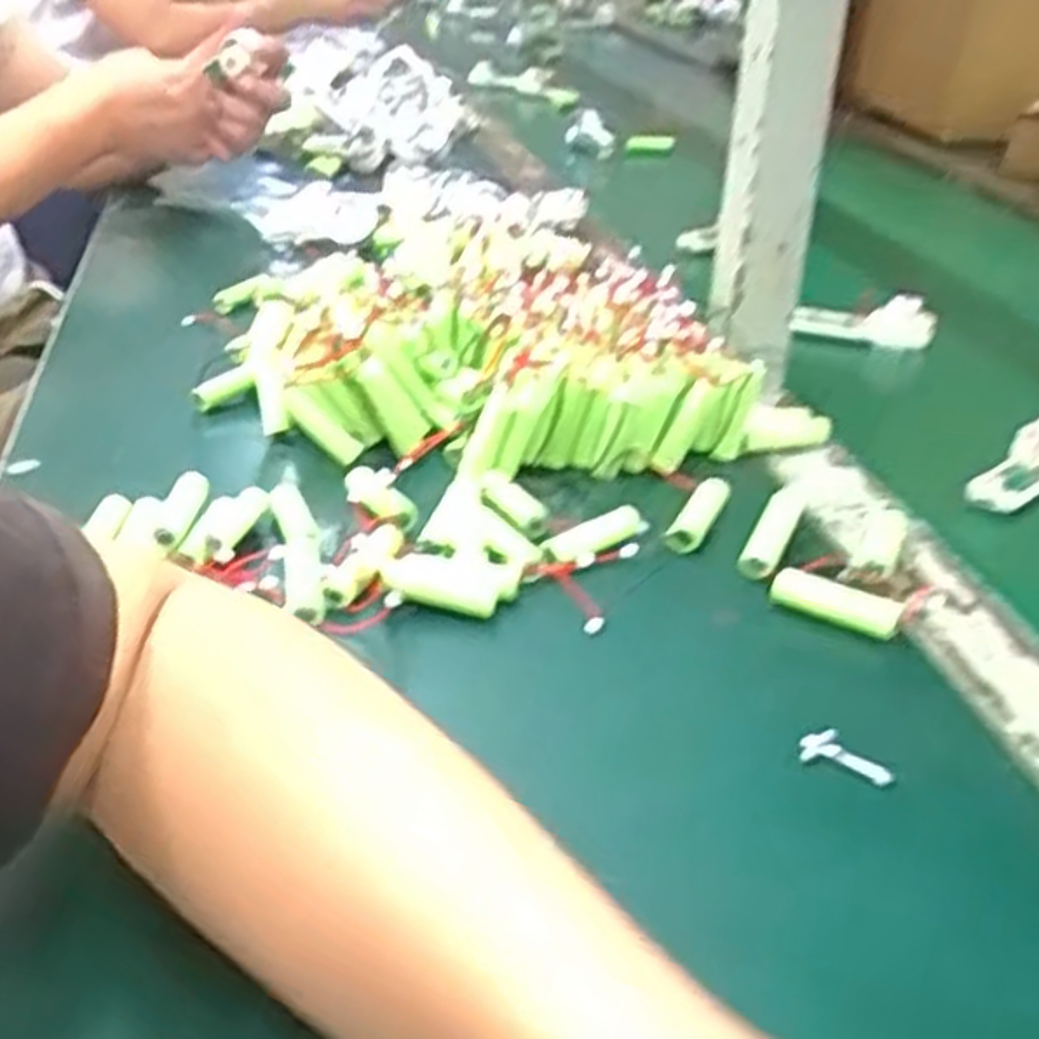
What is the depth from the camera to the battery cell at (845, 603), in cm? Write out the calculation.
Edge pixels: (770, 582), (899, 624)
True span across the view ≈ 5.6 cm
Apparent span = √((899 - 770)² + (624 - 582)²) = 136 px
Focal length ≈ 1190 px
Depth = focal length · true span / apparent span = 1190 · 5.6 / 136 = 49.0 cm
